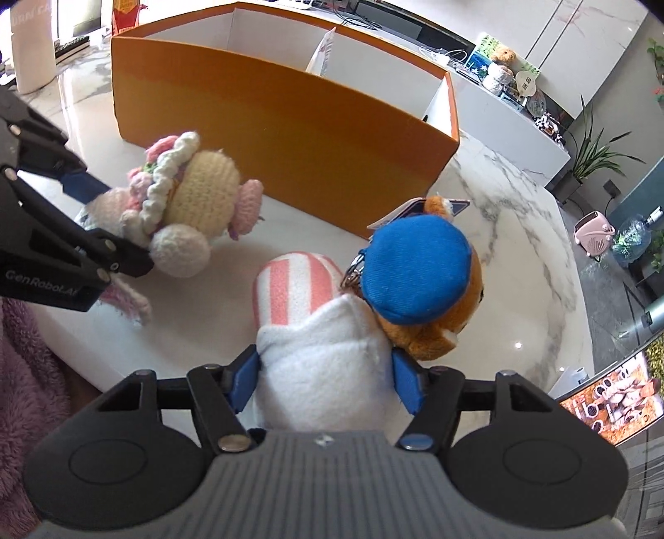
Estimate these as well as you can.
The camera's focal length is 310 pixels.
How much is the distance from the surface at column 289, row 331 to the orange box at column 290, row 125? 6.1 inches
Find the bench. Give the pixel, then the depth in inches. I can't find the bench in this picture.
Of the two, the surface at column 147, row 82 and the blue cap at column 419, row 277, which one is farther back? the surface at column 147, row 82
